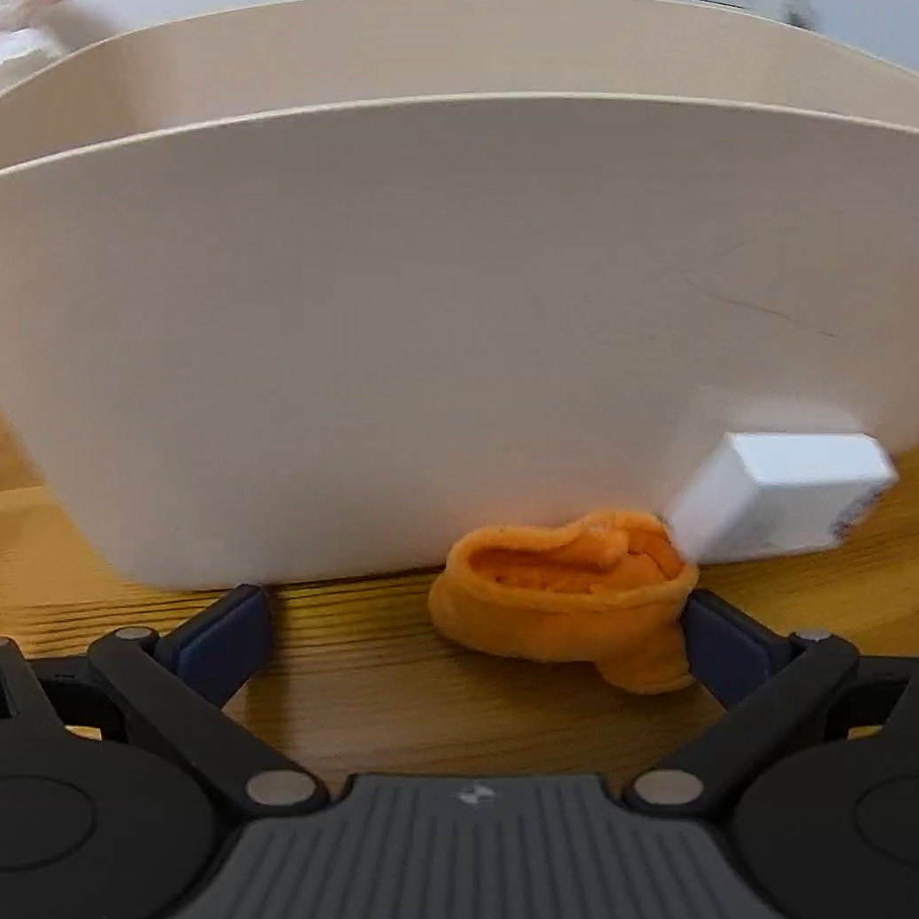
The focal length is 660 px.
Determine the length of the small orange sock located at [595, 588]. (in meters) No need to be exact.
=> 0.05 m
Hey, how wide's the small orange sock located at [595, 588], in meters? No need to be exact.
=> 0.03 m
Can you tell how far the beige bin located at [305, 289] is from the camera, in meters? No need to be exact.
=> 0.09 m
